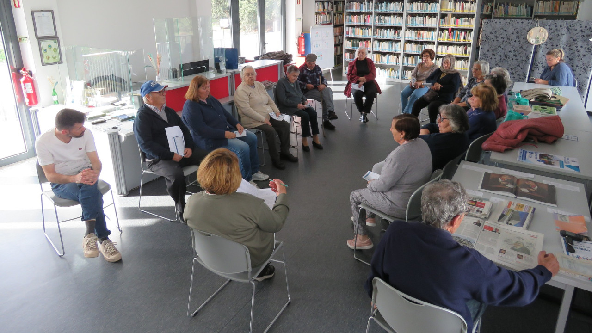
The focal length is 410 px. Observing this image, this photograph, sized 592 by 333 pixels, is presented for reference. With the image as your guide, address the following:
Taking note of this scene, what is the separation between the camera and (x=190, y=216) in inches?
87.5

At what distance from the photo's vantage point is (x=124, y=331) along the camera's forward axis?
2.45 metres

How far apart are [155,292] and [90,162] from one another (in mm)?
1230

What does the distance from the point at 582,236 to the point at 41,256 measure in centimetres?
366

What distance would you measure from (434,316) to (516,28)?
766 cm

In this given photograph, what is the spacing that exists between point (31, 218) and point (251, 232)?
2.63m

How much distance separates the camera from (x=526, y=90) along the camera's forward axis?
5289mm

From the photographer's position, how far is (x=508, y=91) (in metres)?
5.49

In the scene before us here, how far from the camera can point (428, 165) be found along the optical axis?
9.23 ft

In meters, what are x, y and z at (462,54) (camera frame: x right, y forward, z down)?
(3.57, 8.73, -2.39)

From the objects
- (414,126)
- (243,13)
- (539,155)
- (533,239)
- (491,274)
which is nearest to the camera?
(491,274)

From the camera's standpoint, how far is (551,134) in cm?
353

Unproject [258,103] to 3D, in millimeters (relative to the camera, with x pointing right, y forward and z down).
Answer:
(-453, 4957, -768)

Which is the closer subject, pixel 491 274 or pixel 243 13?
pixel 491 274

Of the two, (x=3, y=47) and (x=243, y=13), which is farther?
(x=243, y=13)

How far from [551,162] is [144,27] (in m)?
5.59

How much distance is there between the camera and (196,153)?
12.9 feet

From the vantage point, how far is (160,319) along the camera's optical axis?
2.55 metres

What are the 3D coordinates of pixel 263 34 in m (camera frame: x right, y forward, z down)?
(-0.72, 9.13, -2.96)

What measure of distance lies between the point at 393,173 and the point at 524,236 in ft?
2.93

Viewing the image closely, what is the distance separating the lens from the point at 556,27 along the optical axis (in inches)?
287

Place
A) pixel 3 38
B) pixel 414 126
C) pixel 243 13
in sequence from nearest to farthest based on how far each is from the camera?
pixel 414 126, pixel 3 38, pixel 243 13

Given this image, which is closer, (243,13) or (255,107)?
(255,107)
